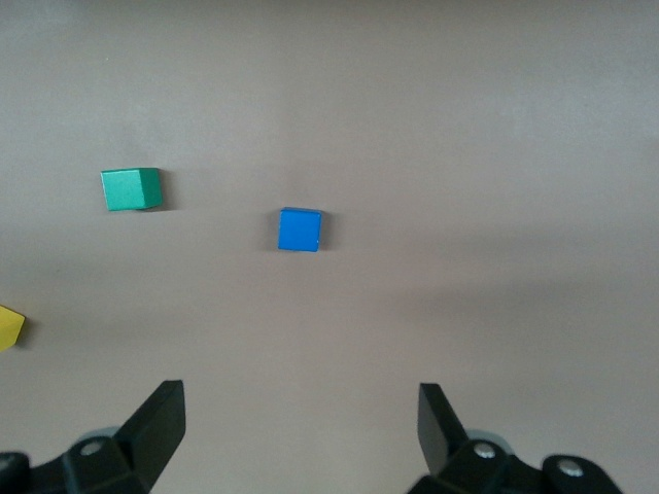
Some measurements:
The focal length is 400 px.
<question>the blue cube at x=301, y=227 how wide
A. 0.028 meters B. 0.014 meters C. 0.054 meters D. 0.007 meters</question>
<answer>C</answer>
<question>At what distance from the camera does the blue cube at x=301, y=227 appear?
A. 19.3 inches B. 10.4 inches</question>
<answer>A</answer>
